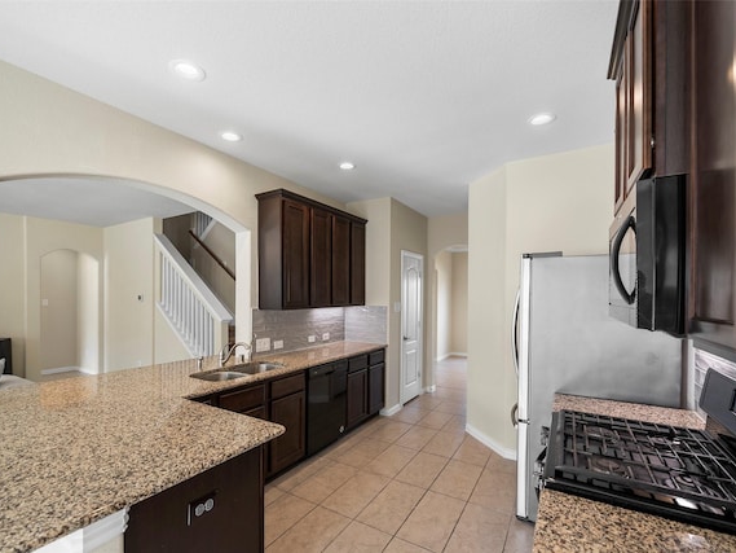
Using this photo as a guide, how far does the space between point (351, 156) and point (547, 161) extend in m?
1.77

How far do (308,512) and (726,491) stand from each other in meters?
2.36

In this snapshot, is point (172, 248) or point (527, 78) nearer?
point (527, 78)

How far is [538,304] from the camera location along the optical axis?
231 cm

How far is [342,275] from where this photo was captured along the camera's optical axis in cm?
430

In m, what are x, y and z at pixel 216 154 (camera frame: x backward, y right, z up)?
(-3.07, -1.30, 1.04)

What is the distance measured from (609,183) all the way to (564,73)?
141 centimetres

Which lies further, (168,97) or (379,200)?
(379,200)

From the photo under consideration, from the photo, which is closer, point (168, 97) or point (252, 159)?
point (168, 97)

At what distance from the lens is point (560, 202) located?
10.8 feet

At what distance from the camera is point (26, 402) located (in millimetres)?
1918

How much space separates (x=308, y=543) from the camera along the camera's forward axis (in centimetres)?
225

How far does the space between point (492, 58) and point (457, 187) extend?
7.72 ft

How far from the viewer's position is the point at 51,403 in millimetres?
1917

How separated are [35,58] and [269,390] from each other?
251cm

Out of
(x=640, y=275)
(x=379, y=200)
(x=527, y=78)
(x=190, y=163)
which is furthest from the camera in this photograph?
(x=379, y=200)

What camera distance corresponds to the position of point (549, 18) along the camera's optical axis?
163 cm

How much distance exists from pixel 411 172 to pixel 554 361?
7.46ft

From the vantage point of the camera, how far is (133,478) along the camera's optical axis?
1.17 meters

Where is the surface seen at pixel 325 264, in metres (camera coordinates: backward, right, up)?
(-4.02, -0.48, 0.13)

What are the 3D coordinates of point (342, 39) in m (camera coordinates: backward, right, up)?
(-1.74, -0.13, 1.14)

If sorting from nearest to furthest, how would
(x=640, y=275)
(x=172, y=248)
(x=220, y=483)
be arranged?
1. (x=640, y=275)
2. (x=220, y=483)
3. (x=172, y=248)

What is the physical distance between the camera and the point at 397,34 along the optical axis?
1714 mm
